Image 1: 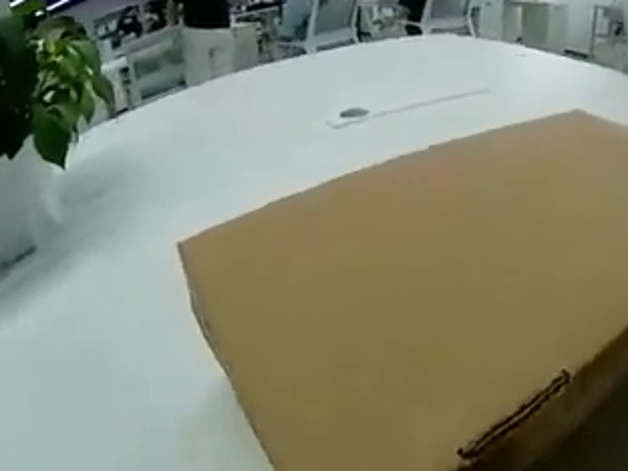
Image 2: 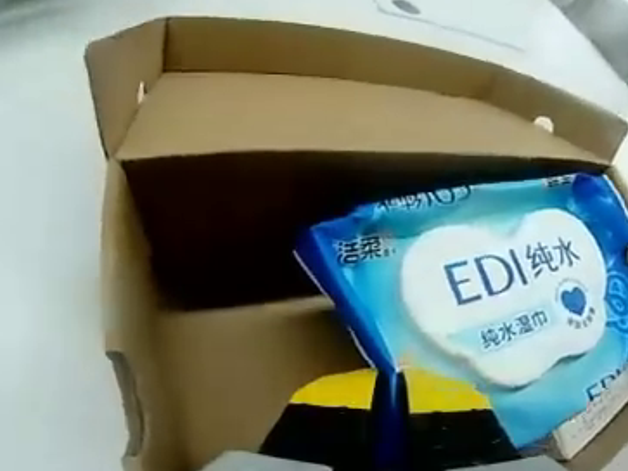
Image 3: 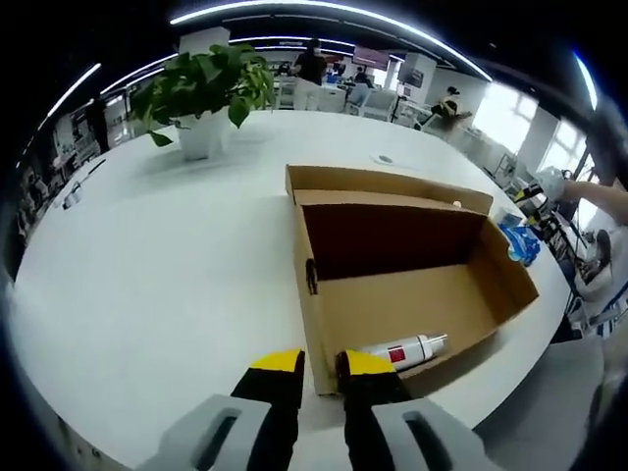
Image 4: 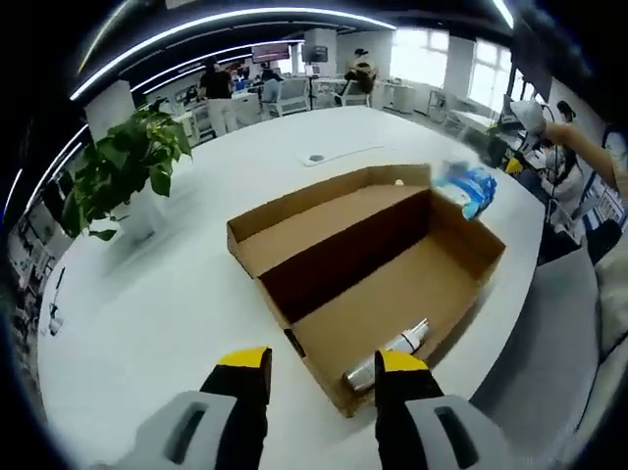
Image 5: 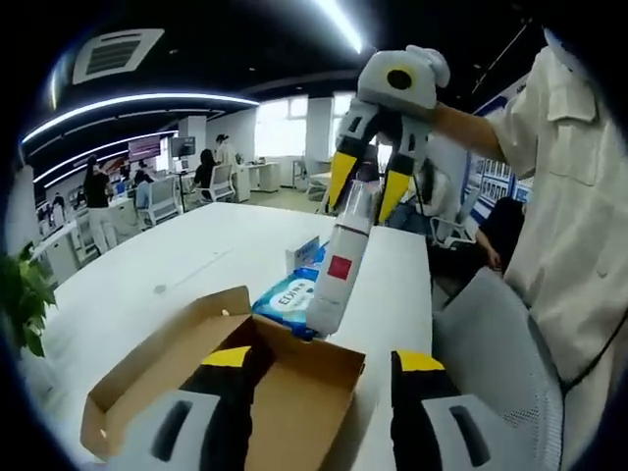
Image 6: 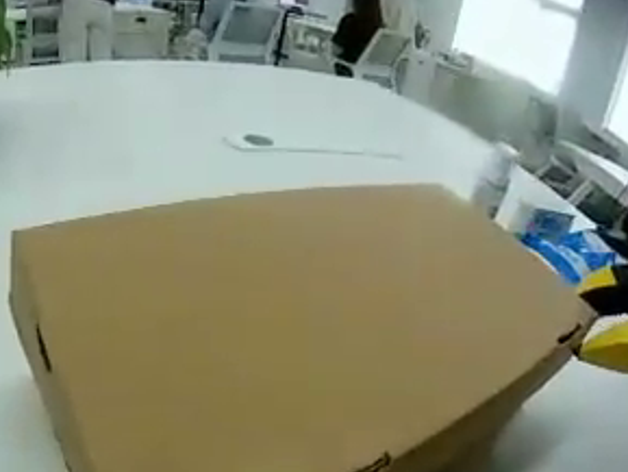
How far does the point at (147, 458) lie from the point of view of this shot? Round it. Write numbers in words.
ten centimetres
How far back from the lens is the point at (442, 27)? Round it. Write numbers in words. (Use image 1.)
two hundred seventy-four centimetres
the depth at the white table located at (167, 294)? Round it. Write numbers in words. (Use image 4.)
twenty-eight centimetres
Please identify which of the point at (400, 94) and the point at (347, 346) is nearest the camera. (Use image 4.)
the point at (347, 346)
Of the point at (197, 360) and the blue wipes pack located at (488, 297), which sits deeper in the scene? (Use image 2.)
the point at (197, 360)
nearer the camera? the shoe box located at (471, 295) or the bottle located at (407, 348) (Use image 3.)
the bottle
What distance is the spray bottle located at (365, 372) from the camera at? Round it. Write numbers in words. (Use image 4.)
nineteen centimetres
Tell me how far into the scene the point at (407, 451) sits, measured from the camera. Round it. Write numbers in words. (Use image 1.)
eight centimetres
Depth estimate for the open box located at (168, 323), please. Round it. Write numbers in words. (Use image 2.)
seventeen centimetres
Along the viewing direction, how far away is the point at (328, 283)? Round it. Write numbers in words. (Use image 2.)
twelve centimetres
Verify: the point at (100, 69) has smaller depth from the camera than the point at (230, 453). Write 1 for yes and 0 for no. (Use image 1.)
0
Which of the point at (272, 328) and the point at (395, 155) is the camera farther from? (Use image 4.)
the point at (395, 155)
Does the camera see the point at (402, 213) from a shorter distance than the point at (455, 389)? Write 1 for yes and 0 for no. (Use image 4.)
0
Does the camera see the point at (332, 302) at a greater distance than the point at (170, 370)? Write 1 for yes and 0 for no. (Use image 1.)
0
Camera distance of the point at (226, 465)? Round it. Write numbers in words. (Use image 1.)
nineteen centimetres
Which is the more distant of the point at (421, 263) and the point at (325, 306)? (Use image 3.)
the point at (421, 263)
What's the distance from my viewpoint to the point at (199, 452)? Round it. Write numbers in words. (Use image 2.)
fourteen centimetres
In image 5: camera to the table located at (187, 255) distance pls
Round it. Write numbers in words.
fifty-five centimetres
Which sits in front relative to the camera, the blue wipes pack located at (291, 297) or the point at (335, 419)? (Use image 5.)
the point at (335, 419)
